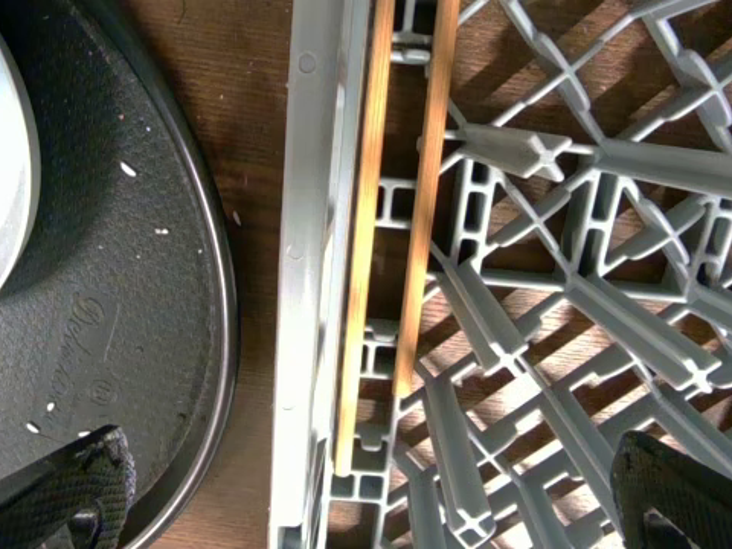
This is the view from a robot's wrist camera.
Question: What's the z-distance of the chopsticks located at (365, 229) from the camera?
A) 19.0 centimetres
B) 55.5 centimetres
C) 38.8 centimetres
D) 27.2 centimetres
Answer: A

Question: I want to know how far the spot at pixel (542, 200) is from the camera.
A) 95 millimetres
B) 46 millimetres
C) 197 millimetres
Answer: C

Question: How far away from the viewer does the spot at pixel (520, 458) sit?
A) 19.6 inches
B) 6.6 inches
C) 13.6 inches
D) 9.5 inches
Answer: D

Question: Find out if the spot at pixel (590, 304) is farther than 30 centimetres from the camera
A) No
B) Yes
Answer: A

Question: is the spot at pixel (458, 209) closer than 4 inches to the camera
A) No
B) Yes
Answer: A

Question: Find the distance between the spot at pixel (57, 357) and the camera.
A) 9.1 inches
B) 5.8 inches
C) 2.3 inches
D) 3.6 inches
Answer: A

